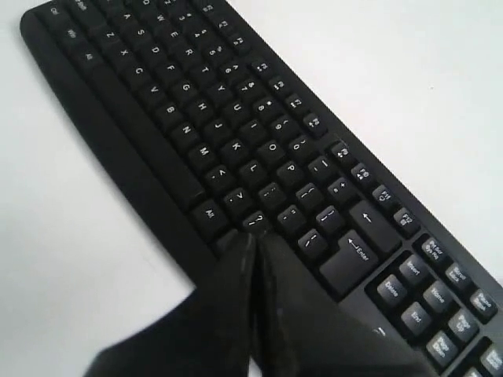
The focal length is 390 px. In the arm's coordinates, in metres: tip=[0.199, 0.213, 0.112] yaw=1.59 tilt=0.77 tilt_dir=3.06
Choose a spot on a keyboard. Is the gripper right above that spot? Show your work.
Keyboard: pixel (215, 141)
Spot straight below the gripper: (231, 306)
Gap right in the picture ≈ -0.013 m
Gap up in the picture ≈ 0.100 m
Picture right, in the arm's axes = (cos(yaw), sin(yaw)) = (cos(1.59), sin(1.59)) = (-0.019, 1.000)
Picture up, in the arm's axes = (-sin(yaw), cos(yaw)) = (-1.000, -0.019)
Move = gap right · picture right + gap up · picture up = -0.013 · (-0.019, 1.000) + 0.100 · (-1.000, -0.019) = (-0.100, -0.015) m
New position = tip + move = (0.199, 0.213) + (-0.100, -0.015) = (0.099, 0.198) m
Length of the move = √((-0.100)² + (-0.015)²) = 0.101 m
Lined up (within 0.02 m)? 0.101 ≥ 0.02, so no
